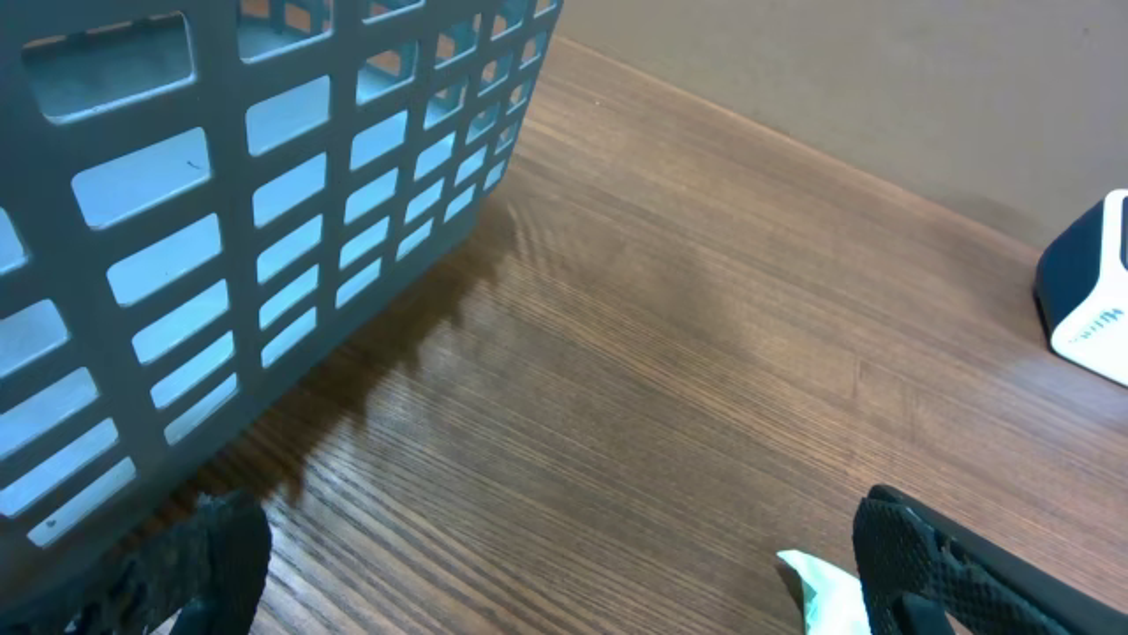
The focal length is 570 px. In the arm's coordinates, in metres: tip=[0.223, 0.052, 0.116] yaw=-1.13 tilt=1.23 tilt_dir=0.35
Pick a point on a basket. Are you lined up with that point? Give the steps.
Basket: pixel (173, 94)
Spot straight below the gripper: below the picture
Offset right in the picture ~ -0.081 m
Offset up in the picture ~ 0.062 m
Picture right, in the arm's axes = (cos(yaw), sin(yaw)) = (cos(-1.13), sin(-1.13)) = (0.427, -0.904)
Picture up, in the arm's axes = (-sin(yaw), cos(yaw)) = (0.904, 0.427)
Move = offset right * picture right + offset up * picture up = -0.081 * (0.427, -0.904) + 0.062 * (0.904, 0.427) = (0.021, 0.100) m
Target = tip + move = (0.223, 0.052) + (0.021, 0.100) = (0.244, 0.152) m
Distance to move = sqrt(0.021**2 + 0.100**2) = 0.102 m
Lined up (within 0.02 m)? 0.102 >= 0.02, so no
